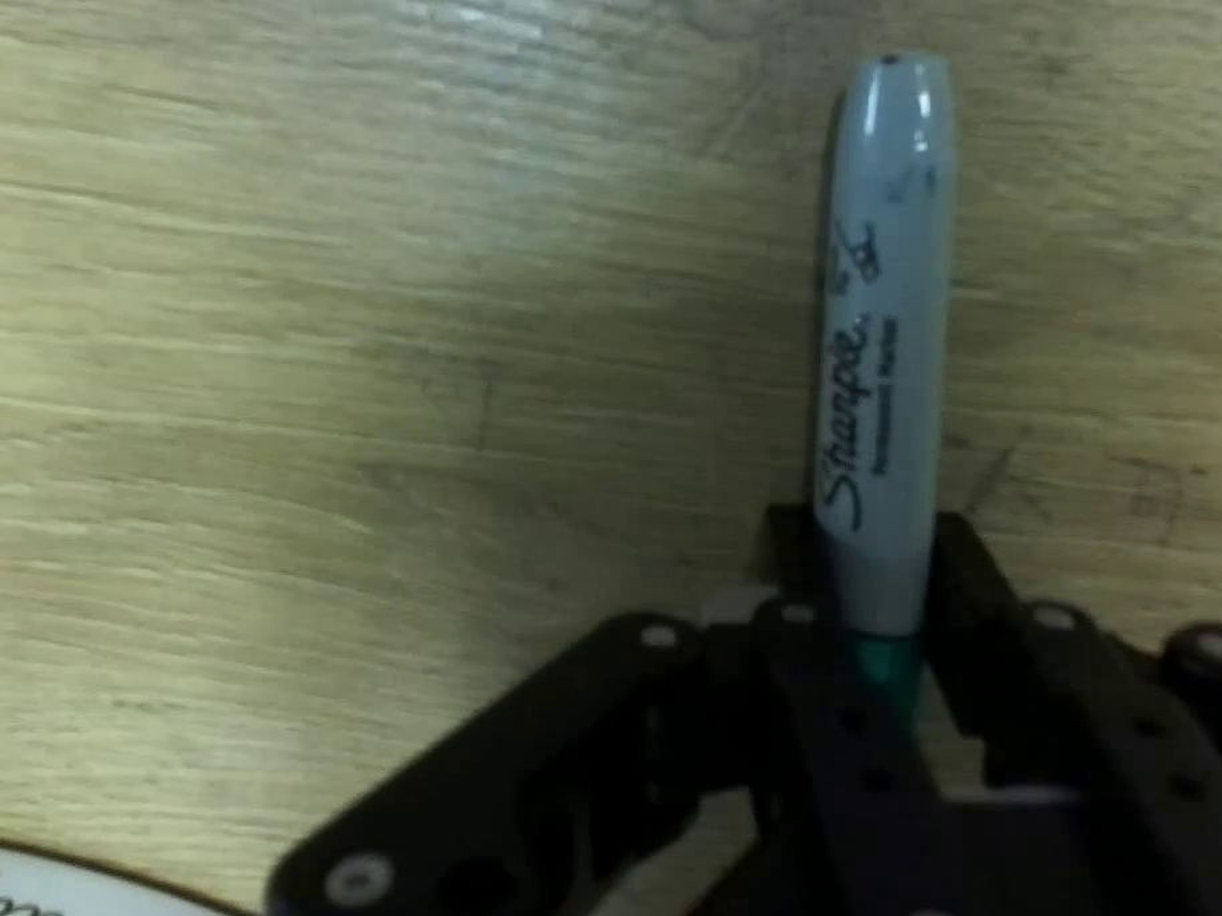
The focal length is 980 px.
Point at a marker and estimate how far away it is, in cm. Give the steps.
Pixel: (883, 334)
Edge pixels: (865, 634), (898, 54)
Apparent size = sqrt((898 - 865)^2 + (634 - 54)^2) = 581 px
True size ≈ 8.6 cm
Distance from the camera = focal length * true size / apparent size = 980 * 8.6 / 581 = 14.5 cm
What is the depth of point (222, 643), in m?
0.175
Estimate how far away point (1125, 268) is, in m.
0.164
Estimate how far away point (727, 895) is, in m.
0.084
